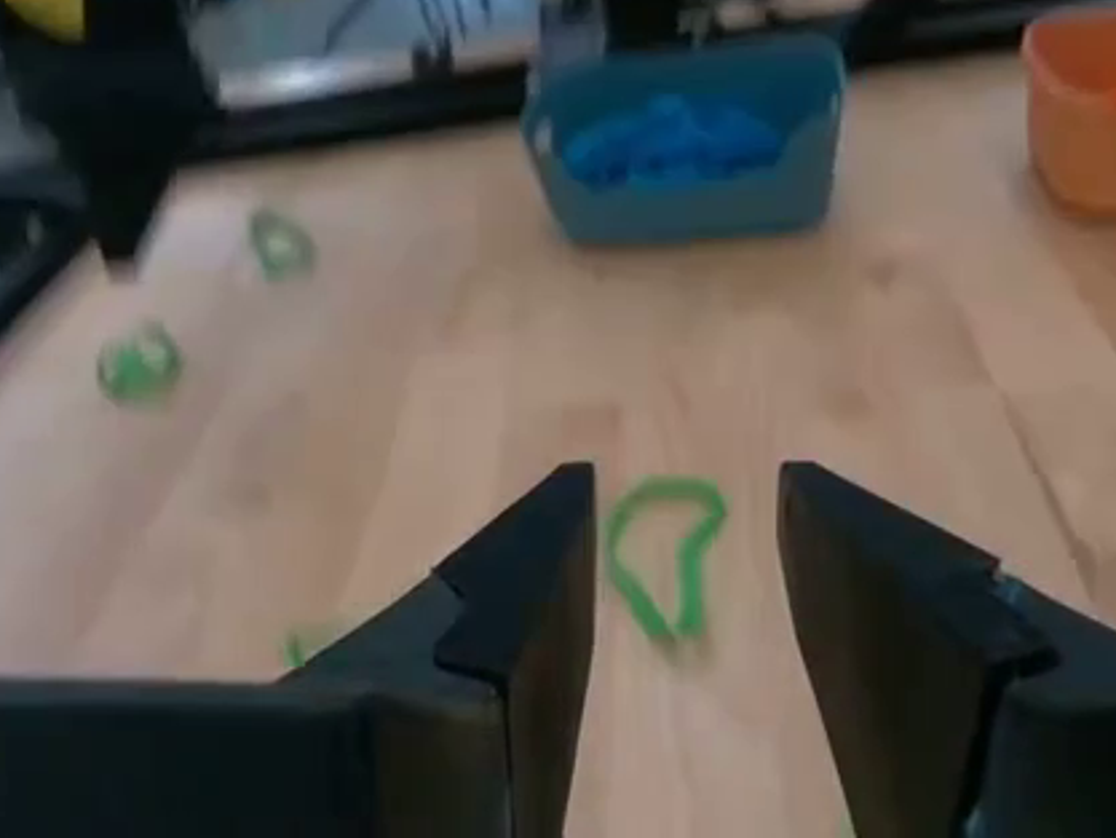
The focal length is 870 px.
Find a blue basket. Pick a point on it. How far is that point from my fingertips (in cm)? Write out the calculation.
Where the fingertips would meet: at (692, 517), depth ≈ 11.0 cm
Blue basket: at (774, 76), depth ≈ 45.2 cm
Ahead = object depth − fingertip depth = 45.2 − 11.0 = 34.2 cm
Right of the fingertips ≈ 7.5 cm
Down from the fingertips ≈ -17.0 cm
Straight-line distance = √(ahead² + right² + down²) = √(34.2² + 7.5² + (-17.0)²) = 38.9 cm
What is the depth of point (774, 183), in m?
0.400
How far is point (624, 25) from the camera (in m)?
0.546
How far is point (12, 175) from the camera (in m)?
0.568
